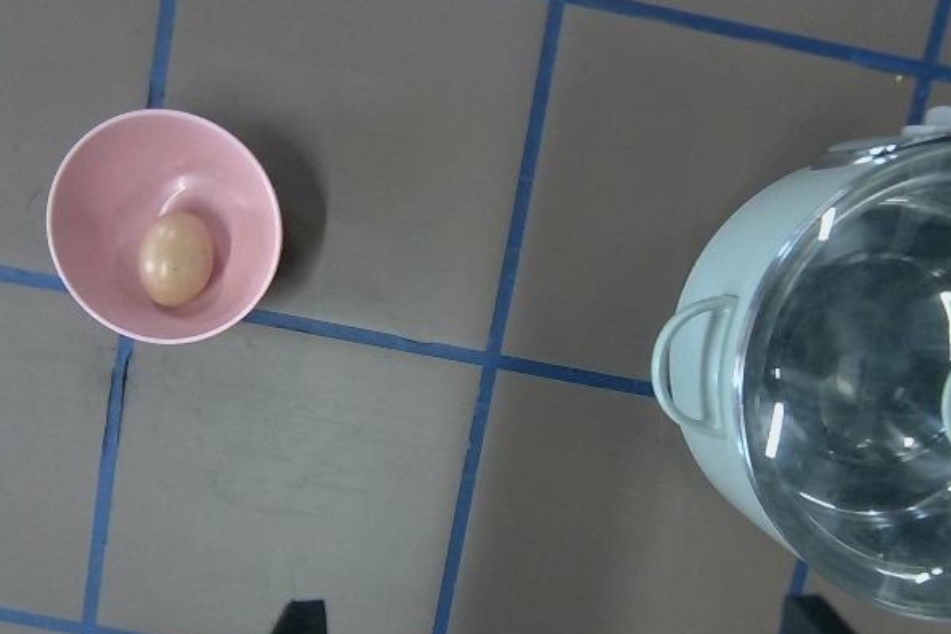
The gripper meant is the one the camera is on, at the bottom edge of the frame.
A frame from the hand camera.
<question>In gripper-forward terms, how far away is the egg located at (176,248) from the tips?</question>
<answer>~30.7 centimeters</answer>
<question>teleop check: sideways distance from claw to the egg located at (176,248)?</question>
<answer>20.5 centimeters to the left</answer>
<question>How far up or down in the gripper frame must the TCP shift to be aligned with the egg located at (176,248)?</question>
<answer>8.7 centimeters up</answer>
